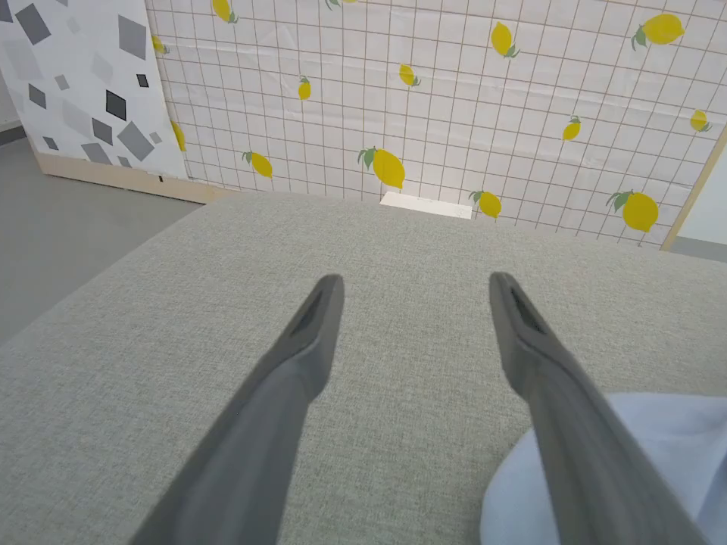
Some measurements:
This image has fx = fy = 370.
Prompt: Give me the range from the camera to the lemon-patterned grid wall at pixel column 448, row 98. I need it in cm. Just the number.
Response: 74.2

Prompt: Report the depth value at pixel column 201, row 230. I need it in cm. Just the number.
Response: 35.5

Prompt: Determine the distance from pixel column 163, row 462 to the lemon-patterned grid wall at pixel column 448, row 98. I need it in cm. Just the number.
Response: 77.2

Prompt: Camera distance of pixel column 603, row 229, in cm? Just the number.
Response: 79.8

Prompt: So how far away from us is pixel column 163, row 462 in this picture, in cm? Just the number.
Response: 17.9

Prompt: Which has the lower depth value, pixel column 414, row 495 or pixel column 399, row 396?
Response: pixel column 414, row 495

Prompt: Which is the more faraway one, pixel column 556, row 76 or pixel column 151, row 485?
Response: pixel column 556, row 76

